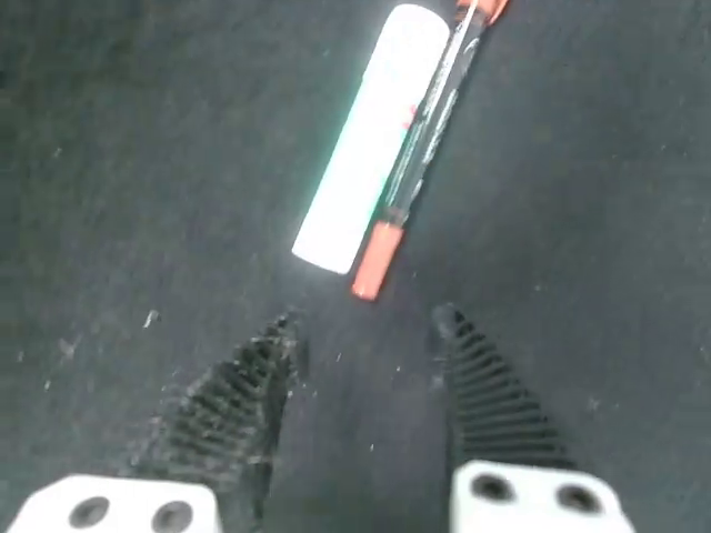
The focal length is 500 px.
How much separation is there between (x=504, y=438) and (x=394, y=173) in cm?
10.5

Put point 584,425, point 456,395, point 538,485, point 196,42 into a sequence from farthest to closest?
point 584,425 → point 196,42 → point 456,395 → point 538,485

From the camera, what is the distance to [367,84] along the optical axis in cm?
16.7

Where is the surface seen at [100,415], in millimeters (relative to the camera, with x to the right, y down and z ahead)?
(-83, 53, 170)

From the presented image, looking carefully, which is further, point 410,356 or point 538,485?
point 410,356

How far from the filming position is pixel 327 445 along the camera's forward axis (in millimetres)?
186

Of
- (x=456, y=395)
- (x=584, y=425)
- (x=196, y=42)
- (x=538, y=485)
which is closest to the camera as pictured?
(x=538, y=485)

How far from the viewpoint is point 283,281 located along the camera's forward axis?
0.173 meters

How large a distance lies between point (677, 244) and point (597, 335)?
47mm

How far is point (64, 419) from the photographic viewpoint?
0.552 feet

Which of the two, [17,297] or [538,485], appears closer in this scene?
[538,485]

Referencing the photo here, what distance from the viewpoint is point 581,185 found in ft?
0.615

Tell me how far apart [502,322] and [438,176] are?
0.061 m

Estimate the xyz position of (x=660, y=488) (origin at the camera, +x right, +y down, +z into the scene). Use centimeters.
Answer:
(13.2, 9.7, 21.4)

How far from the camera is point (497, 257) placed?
185mm

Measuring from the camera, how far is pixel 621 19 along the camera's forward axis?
181 mm

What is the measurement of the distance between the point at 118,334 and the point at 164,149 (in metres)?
0.063

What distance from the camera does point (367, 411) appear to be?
7.32 inches

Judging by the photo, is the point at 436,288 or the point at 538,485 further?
the point at 436,288

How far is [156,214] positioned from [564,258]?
0.480 ft

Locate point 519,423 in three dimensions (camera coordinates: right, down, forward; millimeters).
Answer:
(31, 30, 92)

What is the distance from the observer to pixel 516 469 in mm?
79

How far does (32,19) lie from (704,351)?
0.886 ft
